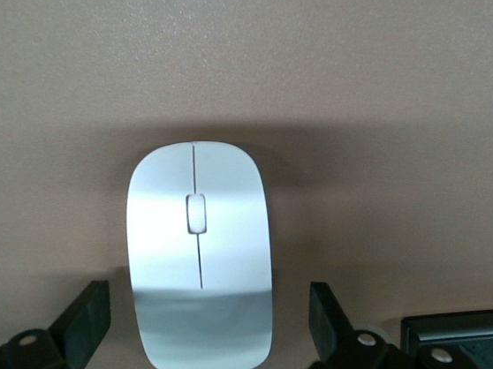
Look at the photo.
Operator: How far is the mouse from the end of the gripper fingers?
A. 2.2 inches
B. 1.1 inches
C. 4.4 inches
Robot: B
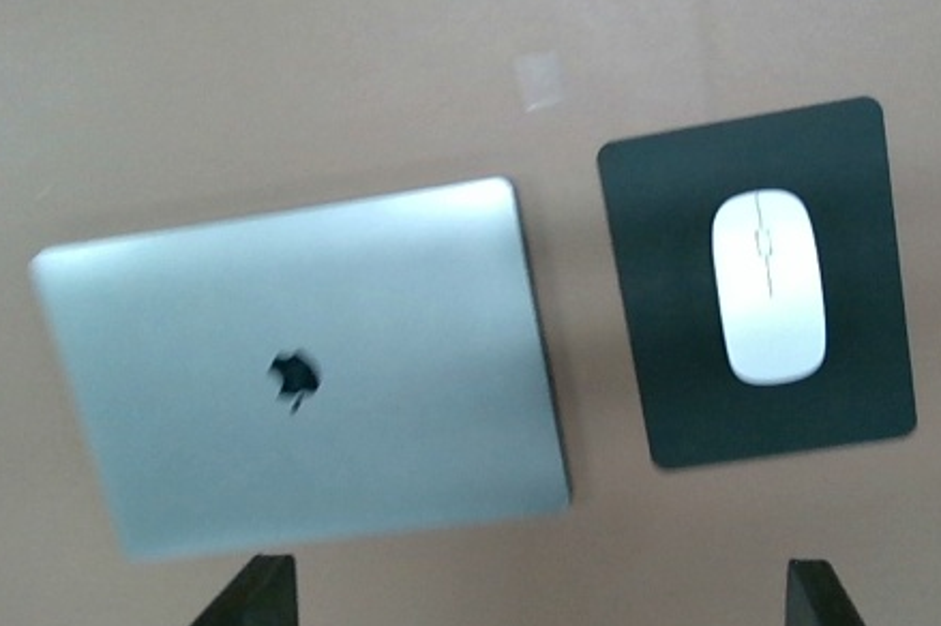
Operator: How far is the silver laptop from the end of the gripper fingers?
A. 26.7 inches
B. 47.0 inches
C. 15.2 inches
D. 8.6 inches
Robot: C
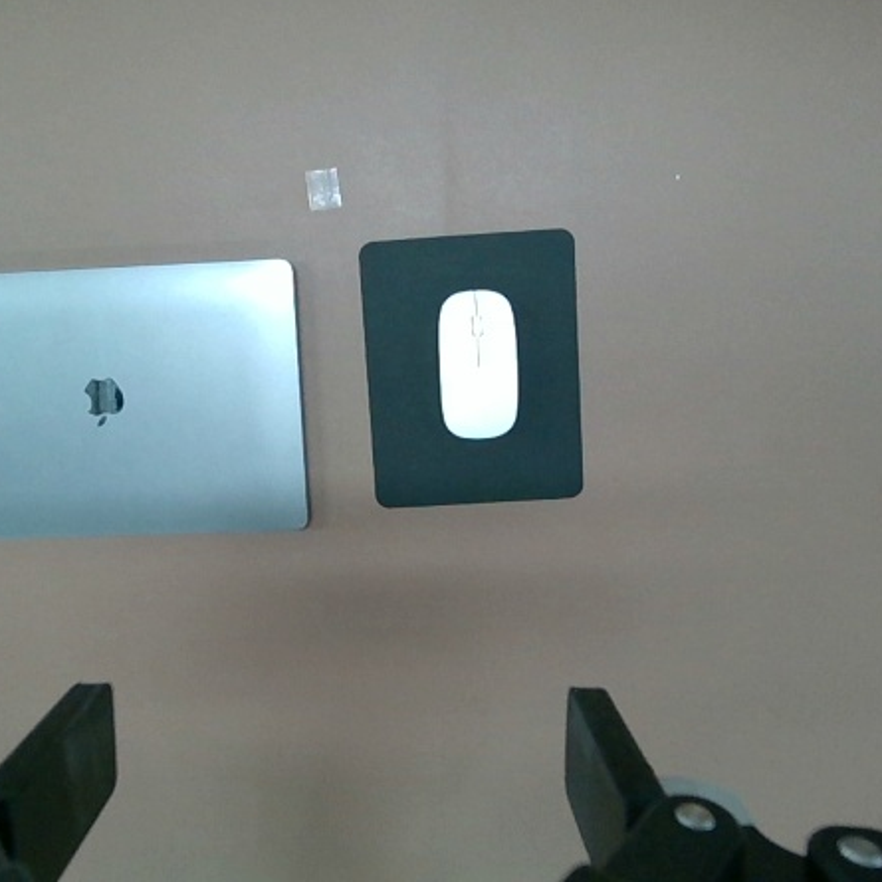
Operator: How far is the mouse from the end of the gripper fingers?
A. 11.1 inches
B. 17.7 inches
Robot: B
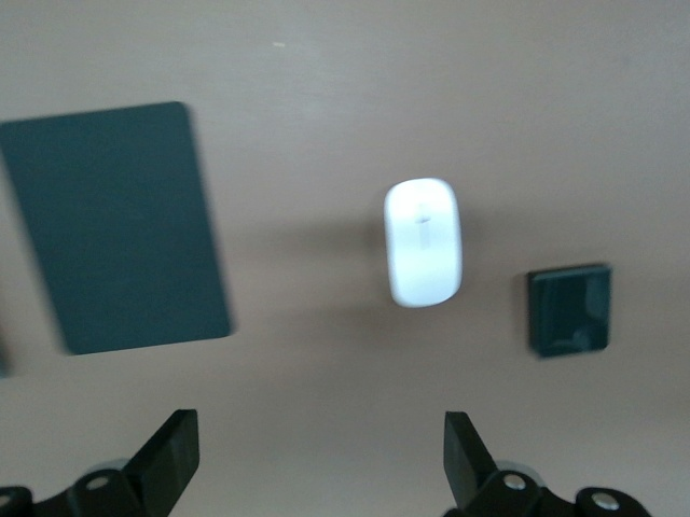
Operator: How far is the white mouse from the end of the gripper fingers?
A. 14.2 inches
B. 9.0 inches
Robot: B
